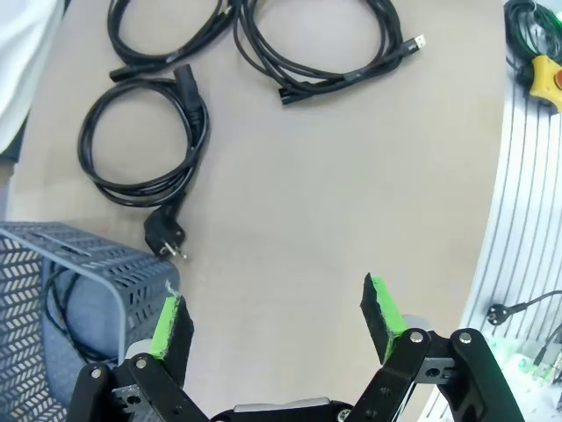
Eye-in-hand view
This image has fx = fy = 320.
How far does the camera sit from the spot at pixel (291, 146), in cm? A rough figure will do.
31
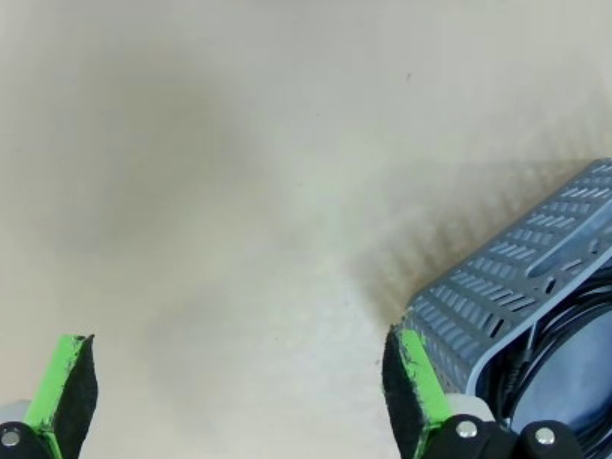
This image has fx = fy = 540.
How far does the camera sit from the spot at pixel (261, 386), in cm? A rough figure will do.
35
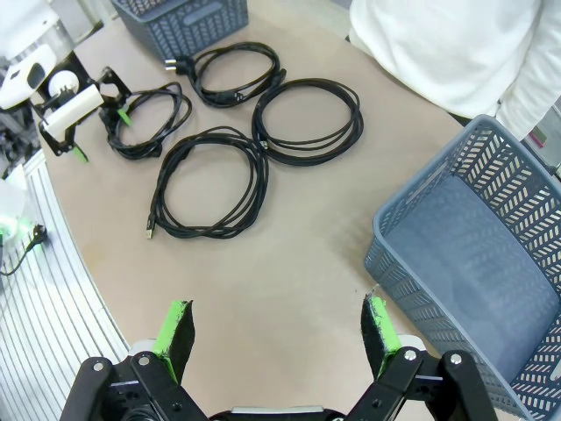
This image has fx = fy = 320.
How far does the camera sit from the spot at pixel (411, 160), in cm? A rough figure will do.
43
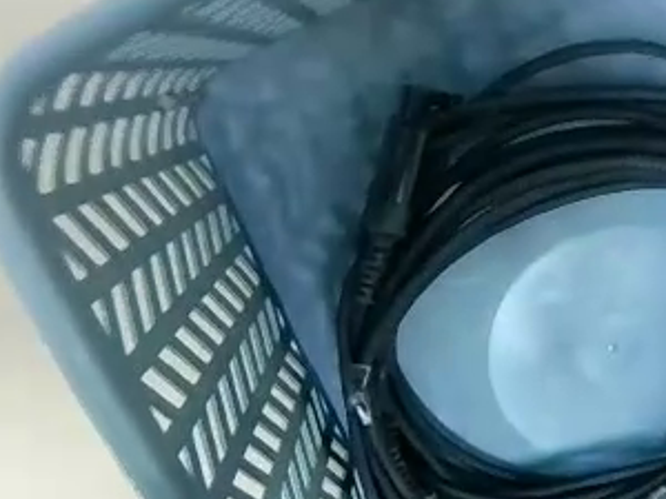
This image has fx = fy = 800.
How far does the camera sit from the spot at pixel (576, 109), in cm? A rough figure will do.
23
